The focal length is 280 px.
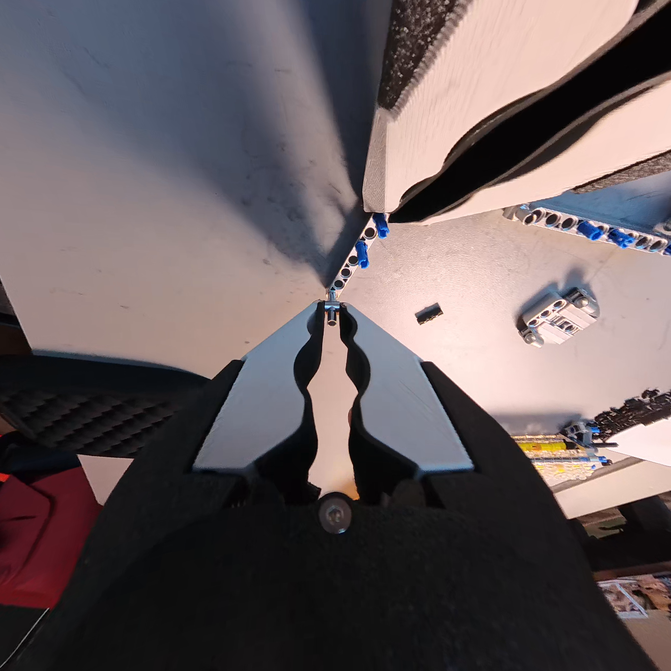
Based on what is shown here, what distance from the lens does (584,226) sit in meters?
0.122

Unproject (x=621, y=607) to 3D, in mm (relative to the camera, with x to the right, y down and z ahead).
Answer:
(1306, 1245, 1287)

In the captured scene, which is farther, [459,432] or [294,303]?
[294,303]

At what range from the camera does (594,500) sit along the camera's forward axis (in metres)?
0.436

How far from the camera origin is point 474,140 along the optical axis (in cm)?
7.3

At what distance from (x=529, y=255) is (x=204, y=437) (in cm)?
17.2

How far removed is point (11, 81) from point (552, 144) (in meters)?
0.178

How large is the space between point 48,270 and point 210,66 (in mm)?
137

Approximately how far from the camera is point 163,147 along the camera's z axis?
11.5cm

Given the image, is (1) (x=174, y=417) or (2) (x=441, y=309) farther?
(2) (x=441, y=309)

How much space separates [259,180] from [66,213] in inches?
3.68

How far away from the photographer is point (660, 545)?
118.1 centimetres

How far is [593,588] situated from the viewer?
47 millimetres

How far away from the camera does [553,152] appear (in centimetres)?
7.0

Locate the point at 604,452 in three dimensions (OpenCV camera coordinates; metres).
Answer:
(0.305, 0.132, 0.319)

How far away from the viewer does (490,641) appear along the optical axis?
0.039 m

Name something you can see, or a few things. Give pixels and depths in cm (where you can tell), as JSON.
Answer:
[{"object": "black mesh chair seat", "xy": [80, 403]}, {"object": "small grey axle pin", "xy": [331, 311]}, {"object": "red bag", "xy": [33, 526], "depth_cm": 62.5}]

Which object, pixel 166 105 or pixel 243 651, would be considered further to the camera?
pixel 166 105
